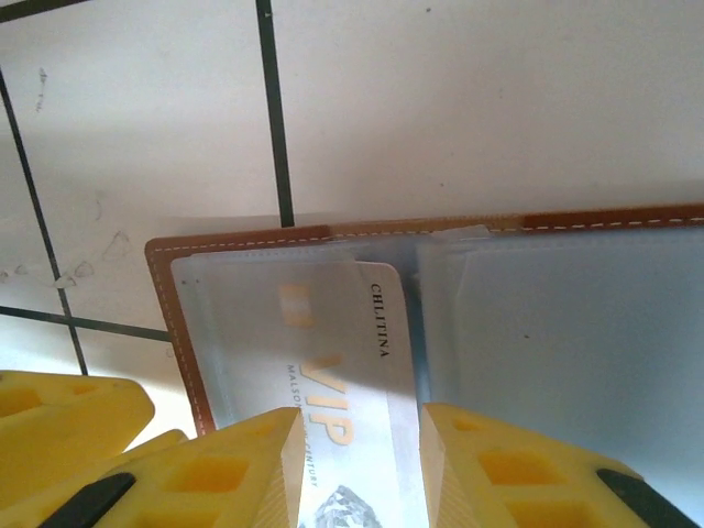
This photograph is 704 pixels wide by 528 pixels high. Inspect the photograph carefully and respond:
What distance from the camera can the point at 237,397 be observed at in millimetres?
124

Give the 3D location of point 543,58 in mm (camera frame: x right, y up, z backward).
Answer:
(35, 39, -79)

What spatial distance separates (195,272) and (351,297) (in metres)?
0.047

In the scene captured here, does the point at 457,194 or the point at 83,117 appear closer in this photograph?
the point at 457,194

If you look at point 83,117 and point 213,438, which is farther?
point 83,117

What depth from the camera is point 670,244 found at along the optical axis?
76 mm

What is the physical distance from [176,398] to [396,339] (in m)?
0.094

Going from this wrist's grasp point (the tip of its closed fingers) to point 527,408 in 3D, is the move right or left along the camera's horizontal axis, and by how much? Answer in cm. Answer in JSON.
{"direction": "right", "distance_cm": 3.5}

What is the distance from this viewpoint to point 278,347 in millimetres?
111

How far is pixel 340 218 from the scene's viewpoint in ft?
0.345

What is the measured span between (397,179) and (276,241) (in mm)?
36

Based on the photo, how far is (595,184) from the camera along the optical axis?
82mm

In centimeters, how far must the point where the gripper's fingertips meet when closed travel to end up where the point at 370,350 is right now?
1.7

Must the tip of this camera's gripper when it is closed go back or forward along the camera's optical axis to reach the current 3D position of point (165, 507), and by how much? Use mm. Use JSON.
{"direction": "back", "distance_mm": 36}

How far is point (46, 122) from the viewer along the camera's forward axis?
13.4 cm

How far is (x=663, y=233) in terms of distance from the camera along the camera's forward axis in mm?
76

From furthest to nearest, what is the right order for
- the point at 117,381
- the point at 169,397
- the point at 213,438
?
the point at 169,397
the point at 117,381
the point at 213,438

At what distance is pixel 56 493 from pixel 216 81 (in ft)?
0.317

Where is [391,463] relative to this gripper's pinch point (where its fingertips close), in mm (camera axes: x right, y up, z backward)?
(8, -14, -15)

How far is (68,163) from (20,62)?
32 mm

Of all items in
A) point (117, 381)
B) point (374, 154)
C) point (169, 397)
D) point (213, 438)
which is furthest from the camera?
point (169, 397)

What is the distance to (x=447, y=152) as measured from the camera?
9.1 centimetres

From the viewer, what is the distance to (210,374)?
0.412 ft

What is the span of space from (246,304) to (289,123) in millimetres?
46

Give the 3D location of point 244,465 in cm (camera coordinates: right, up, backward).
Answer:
(-1.7, -3.1, -6.8)

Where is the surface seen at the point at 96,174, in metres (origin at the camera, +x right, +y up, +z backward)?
(-0.079, 0.029, -0.133)

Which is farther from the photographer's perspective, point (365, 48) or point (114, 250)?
point (114, 250)
